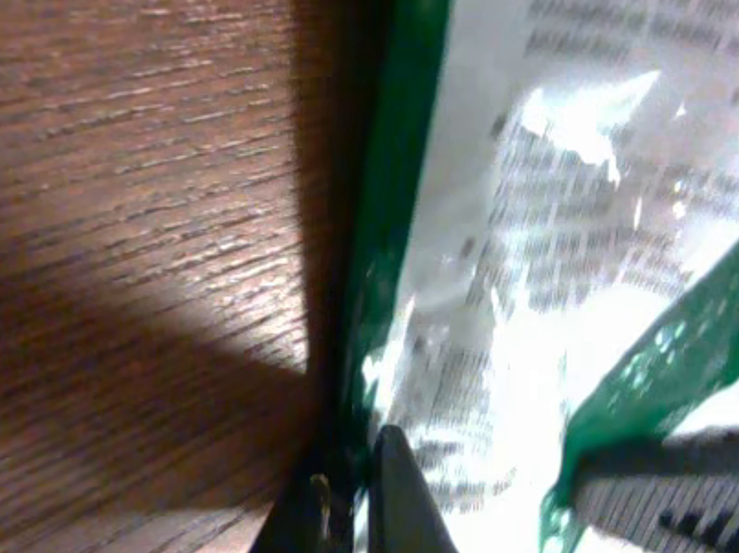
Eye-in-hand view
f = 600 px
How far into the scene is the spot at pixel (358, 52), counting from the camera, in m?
0.07 m
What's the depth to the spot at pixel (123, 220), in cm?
6 cm
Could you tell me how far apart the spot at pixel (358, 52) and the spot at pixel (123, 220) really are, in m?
0.04 m
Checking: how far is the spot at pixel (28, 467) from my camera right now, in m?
0.06 m
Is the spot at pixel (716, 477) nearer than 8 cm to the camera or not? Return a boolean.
False
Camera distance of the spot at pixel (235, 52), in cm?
6 cm
